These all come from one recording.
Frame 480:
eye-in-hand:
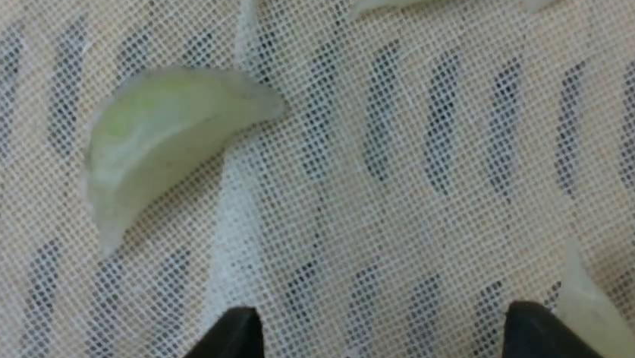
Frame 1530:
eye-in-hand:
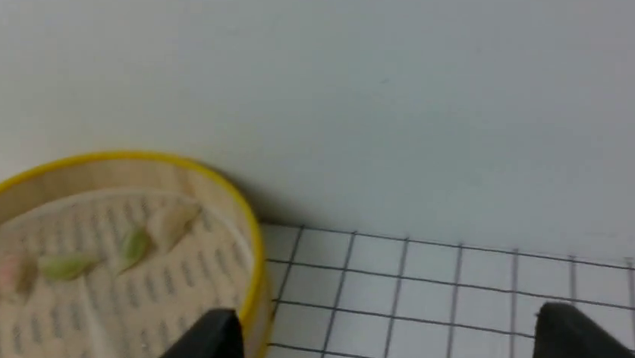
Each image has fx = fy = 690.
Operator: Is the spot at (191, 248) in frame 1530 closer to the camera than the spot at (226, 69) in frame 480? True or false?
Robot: False
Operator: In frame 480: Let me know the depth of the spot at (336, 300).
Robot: Roughly 153 mm
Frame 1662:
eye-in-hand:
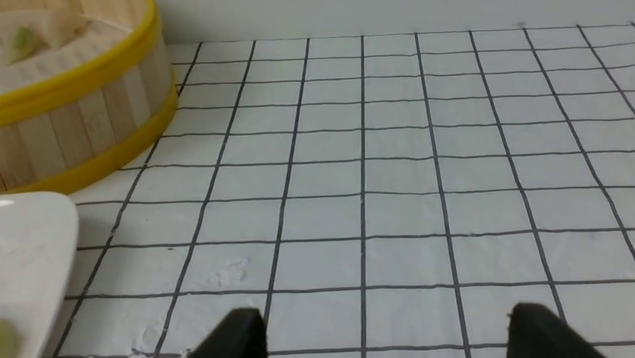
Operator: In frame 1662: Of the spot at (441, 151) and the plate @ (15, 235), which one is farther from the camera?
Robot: The spot at (441, 151)
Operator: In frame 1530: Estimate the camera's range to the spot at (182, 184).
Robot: Roughly 586 mm
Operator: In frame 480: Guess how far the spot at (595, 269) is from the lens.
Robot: Roughly 151 mm
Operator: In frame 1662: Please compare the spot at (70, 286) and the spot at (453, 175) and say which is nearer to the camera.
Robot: The spot at (70, 286)
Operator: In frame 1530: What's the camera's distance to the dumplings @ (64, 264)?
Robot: Roughly 547 mm
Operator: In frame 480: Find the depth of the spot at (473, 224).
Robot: Roughly 152 mm
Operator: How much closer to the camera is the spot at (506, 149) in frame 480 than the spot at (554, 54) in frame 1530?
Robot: 284 mm
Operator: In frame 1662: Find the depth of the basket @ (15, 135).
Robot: Roughly 379 mm
